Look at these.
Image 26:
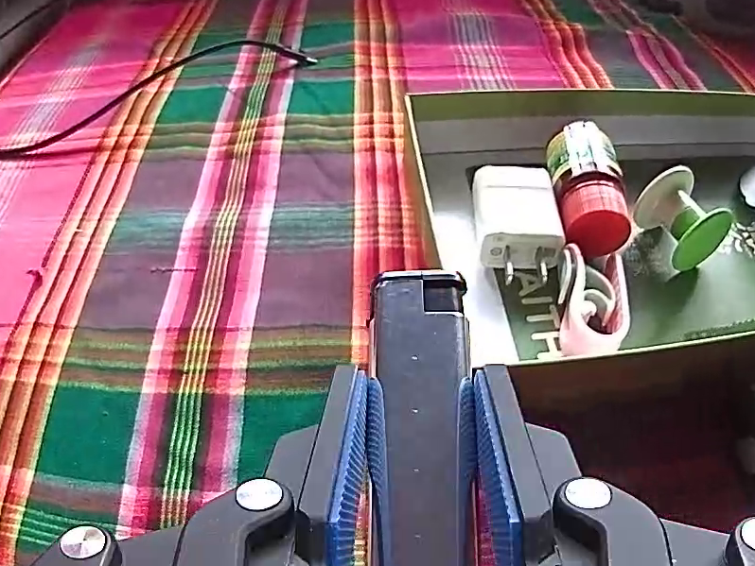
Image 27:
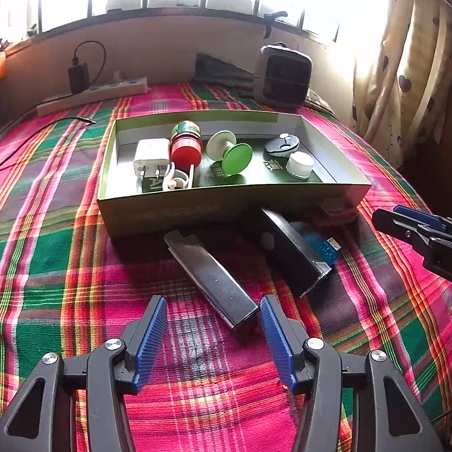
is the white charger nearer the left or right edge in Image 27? Left.
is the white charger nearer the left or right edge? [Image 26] Right.
